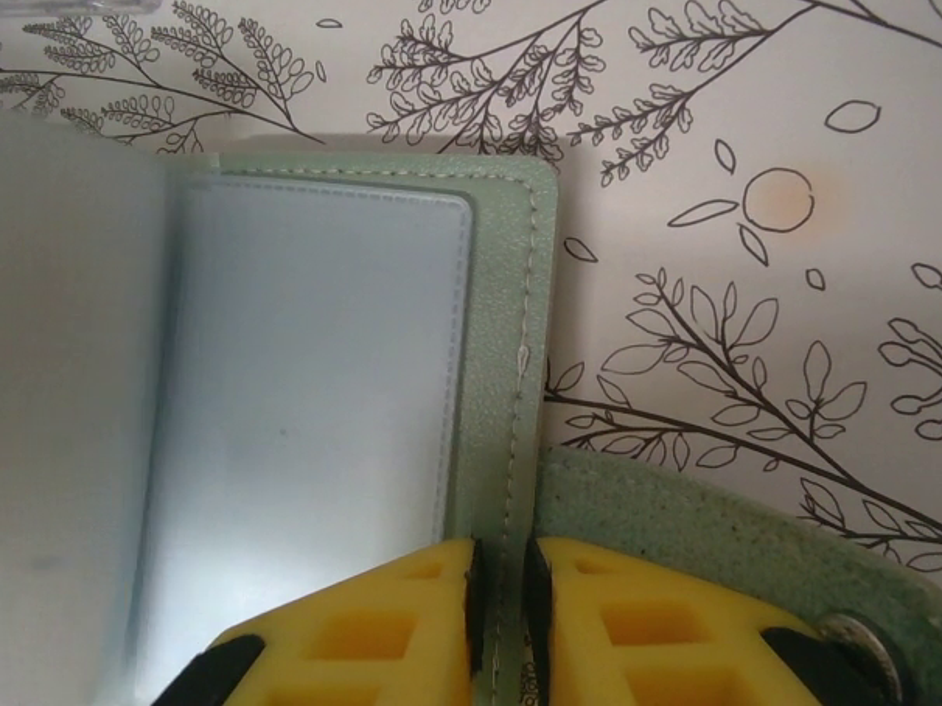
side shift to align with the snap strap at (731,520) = 0.03 meters to the right
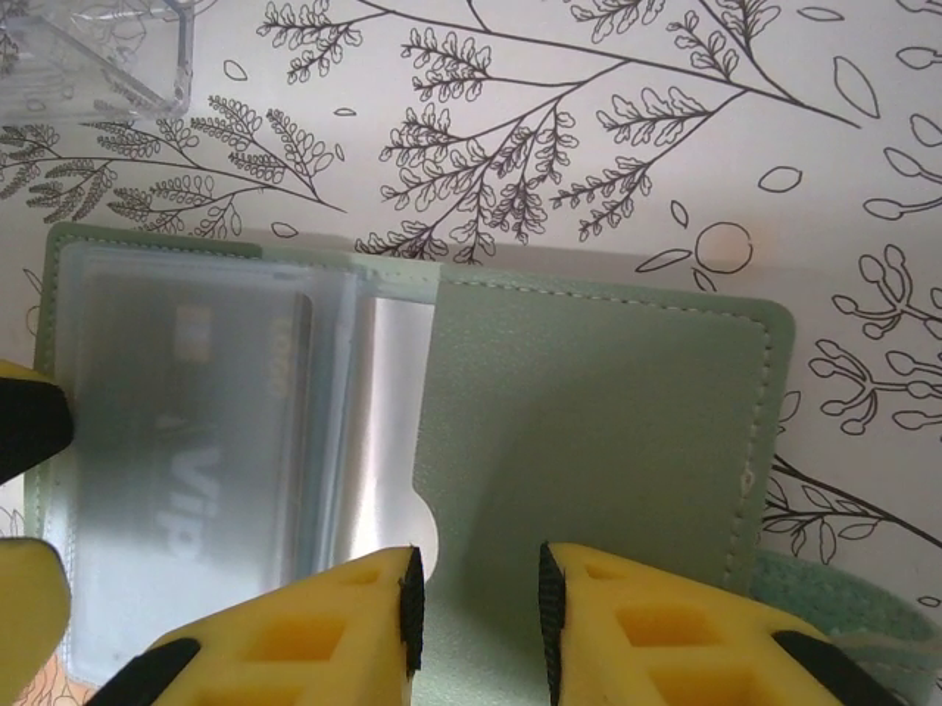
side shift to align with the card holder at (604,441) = 0.02 meters to the right
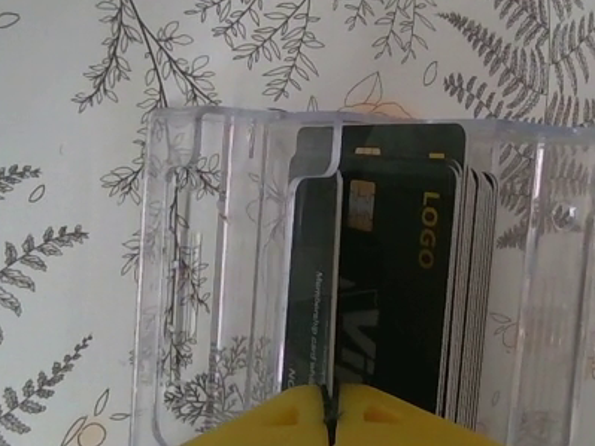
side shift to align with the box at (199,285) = 0.04 meters to the left
